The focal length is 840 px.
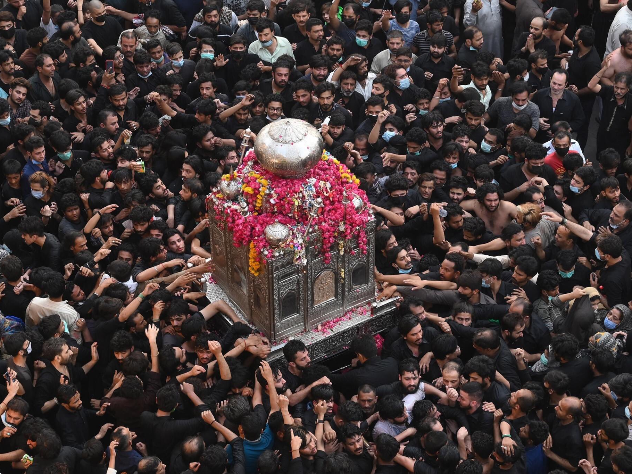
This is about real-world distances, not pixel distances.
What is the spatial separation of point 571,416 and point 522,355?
115cm

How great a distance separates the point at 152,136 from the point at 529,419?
23.9 feet

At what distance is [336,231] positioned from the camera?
10135 millimetres

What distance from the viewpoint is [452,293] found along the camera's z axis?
10.5 metres

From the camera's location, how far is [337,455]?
8.27 metres

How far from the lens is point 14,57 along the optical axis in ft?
48.0

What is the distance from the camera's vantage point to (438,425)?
8.66 metres

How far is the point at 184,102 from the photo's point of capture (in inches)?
573

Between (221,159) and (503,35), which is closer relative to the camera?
(221,159)

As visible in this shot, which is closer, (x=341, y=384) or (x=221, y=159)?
(x=341, y=384)

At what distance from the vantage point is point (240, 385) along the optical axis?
9.39m

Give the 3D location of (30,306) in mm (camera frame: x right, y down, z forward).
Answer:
(-3441, 833, 10123)

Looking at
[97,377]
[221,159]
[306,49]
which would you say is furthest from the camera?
[306,49]

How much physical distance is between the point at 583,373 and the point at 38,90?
9832 mm

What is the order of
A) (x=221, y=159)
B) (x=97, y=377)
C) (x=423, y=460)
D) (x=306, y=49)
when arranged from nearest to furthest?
(x=423, y=460) < (x=97, y=377) < (x=221, y=159) < (x=306, y=49)

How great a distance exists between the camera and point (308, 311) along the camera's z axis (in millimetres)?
10476

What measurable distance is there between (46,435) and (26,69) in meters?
8.79

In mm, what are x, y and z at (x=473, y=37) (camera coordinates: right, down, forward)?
(2868, -3637, 15365)

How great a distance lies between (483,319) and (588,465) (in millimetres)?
2323

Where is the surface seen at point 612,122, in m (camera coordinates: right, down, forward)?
(4.94, -1.91, 14.07)

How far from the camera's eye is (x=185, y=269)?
11.2 m

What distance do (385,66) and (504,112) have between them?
2.53 meters

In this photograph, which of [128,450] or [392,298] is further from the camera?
[392,298]
